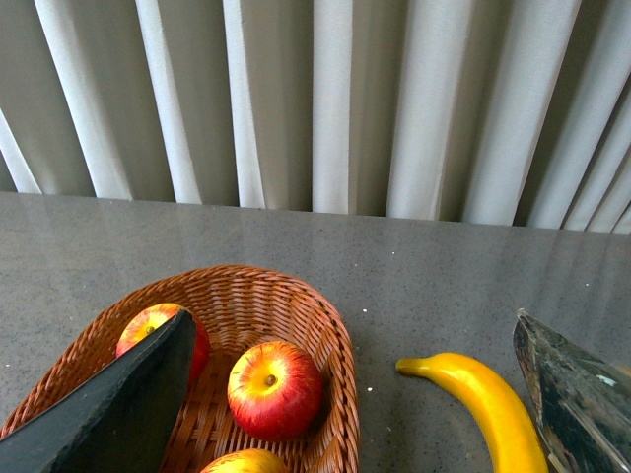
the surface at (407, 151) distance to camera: 602 mm
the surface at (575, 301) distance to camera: 486 mm
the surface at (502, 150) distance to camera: 584 mm
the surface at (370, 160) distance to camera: 642 mm
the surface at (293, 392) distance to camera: 273 mm
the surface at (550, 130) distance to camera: 577 mm
